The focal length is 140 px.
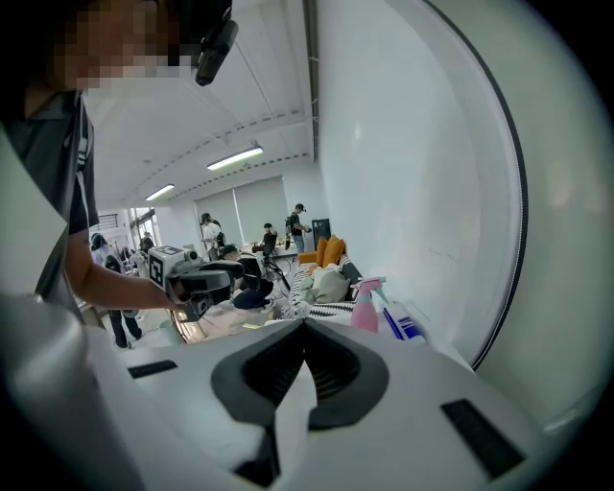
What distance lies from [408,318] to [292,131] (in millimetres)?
3178

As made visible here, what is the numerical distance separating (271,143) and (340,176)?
2262 millimetres

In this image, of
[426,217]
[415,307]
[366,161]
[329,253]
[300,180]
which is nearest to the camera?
[426,217]

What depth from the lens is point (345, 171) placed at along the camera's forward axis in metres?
1.035

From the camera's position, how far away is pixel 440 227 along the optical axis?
25.8cm

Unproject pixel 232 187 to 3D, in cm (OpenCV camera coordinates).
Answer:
(-205.9, -166.9, 357.4)

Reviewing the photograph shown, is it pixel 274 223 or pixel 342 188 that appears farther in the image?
pixel 274 223

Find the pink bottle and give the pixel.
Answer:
(364, 310)

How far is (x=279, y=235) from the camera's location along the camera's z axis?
3.882m

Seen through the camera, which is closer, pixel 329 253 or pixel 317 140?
pixel 329 253

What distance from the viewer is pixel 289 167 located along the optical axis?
3.444 meters

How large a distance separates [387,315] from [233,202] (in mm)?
4283

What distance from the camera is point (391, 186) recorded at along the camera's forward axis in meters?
0.443

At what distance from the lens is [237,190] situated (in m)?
3.600

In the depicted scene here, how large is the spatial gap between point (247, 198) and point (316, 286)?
3.451m

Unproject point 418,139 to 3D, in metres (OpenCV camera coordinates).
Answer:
(0.267, -0.261, 0.248)

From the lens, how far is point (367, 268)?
2.922 feet

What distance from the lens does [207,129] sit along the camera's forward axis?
166.3cm
